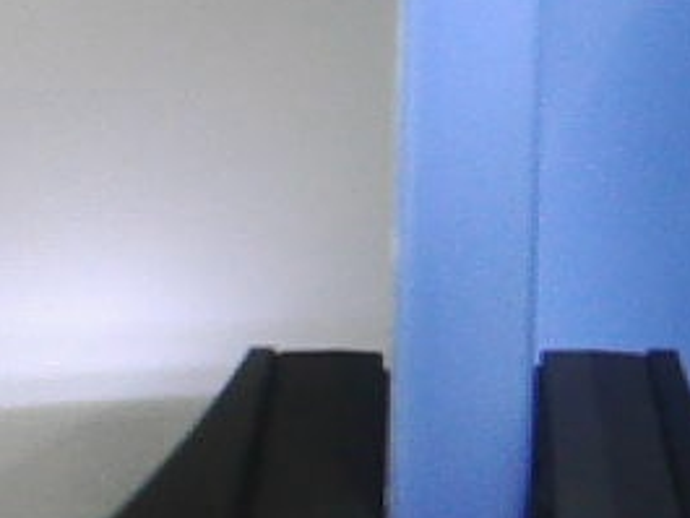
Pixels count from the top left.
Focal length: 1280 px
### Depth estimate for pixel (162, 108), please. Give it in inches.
41.5 inches

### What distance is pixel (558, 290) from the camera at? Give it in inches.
7.4 inches

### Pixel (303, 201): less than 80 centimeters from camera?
no

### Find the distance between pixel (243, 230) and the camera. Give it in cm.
111.4 centimeters

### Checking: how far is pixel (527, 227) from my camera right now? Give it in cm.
11.6 centimeters

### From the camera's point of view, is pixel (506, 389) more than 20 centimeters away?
no

